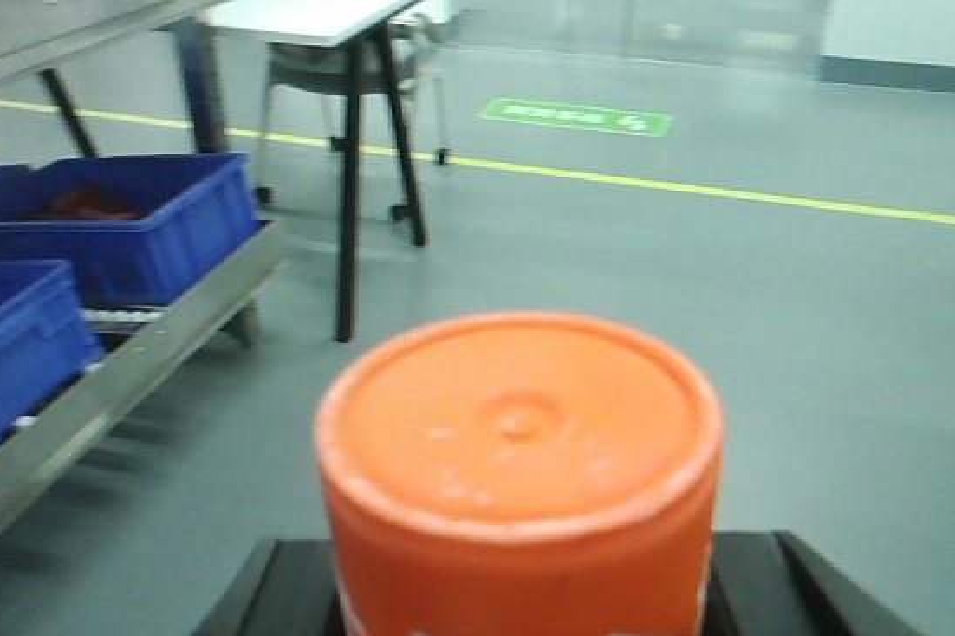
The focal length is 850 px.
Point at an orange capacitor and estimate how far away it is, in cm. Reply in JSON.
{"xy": [519, 545], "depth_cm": 7.7}
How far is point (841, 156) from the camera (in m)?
3.199
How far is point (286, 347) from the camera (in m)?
2.079
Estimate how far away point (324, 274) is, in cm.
239.6
